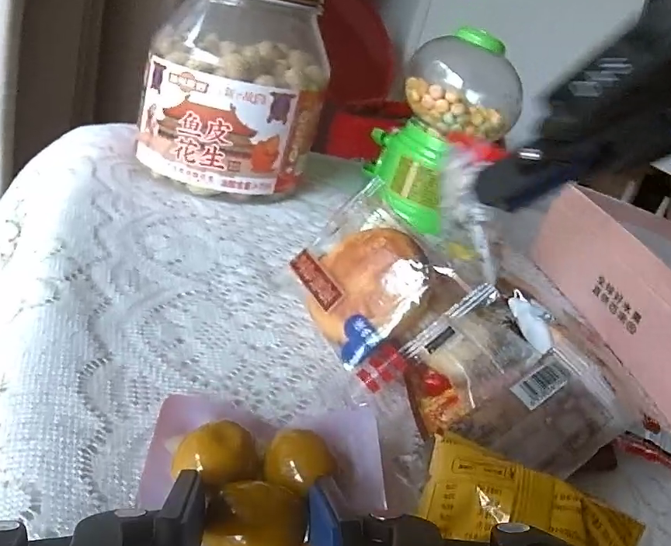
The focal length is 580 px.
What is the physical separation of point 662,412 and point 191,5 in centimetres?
36.8

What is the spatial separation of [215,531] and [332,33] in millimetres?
764

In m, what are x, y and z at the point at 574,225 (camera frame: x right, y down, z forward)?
(0.174, -0.038, 0.399)

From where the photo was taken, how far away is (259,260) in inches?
11.86

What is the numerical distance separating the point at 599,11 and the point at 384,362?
1.02 metres

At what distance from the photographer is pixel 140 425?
7.02 inches

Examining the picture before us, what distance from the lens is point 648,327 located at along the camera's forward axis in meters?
0.32

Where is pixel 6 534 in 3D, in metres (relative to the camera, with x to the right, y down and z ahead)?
(-0.052, 0.041, 0.075)

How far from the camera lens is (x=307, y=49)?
0.35 metres

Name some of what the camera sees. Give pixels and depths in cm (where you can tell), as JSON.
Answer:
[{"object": "green dispenser", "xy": [445, 124]}, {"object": "lace cloth", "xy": [111, 318]}, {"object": "gold-lidded jar", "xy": [235, 85], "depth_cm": 32.0}, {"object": "chestnut pack", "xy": [266, 481]}, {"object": "pink box", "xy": [670, 318], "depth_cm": 30.3}]

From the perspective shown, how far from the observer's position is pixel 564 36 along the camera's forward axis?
96.2 cm

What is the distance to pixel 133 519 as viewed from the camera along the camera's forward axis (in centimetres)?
9.2

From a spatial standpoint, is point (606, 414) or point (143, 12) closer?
point (606, 414)

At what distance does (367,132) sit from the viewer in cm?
70.6

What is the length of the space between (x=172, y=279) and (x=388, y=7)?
0.90 metres

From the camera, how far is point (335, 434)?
201 millimetres

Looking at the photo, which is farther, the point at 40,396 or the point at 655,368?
the point at 655,368

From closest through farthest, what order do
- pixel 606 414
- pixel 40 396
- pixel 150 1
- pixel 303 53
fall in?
pixel 40 396 < pixel 606 414 < pixel 303 53 < pixel 150 1
